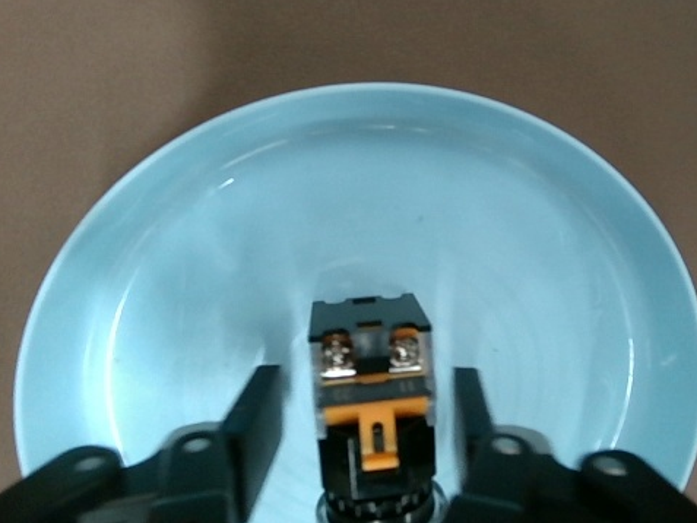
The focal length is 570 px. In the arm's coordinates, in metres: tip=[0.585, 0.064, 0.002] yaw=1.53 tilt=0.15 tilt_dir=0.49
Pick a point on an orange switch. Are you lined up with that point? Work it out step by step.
Orange switch: at (371, 365)
Where the gripper would land: (365, 416)
Error right in the picture ≈ 0.002 m
Error up in the picture ≈ 0.031 m
Picture right, in the arm's axes = (cos(yaw), sin(yaw)) = (cos(1.53), sin(1.53)) = (0.041, 0.999)
Picture up, in the arm's axes = (-sin(yaw), cos(yaw)) = (-0.999, 0.041)
Move = error right × picture right + error up × picture up = 0.002 × (0.041, 0.999) + 0.031 × (-0.999, 0.041) = (-0.031, 0.003) m
Target = tip + move = (0.585, 0.064) + (-0.031, 0.003) = (0.554, 0.067) m
Length of the move = √((-0.031)² + 0.003²) = 0.031 m
Lined up (within 0.02 m)? 0.031 ≥ 0.02, so no
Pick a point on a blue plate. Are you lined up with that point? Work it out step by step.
Blue plate: at (367, 181)
Where the gripper would land: (365, 416)
Error right in the picture ≈ 0.003 m
Error up in the picture ≈ 0.069 m
Picture right, in the arm's axes = (cos(yaw), sin(yaw)) = (cos(1.53), sin(1.53)) = (0.041, 0.999)
Picture up, in the arm's axes = (-sin(yaw), cos(yaw)) = (-0.999, 0.041)
Move = error right × picture right + error up × picture up = 0.003 × (0.041, 0.999) + 0.069 × (-0.999, 0.041) = (-0.069, 0.006) m
Target = tip + move = (0.585, 0.064) + (-0.069, 0.006) = (0.516, 0.070) m
Length of the move = √((-0.069)² + 0.006²) = 0.069 m
Lined up (within 0.02 m)? 0.069 ≥ 0.02, so no
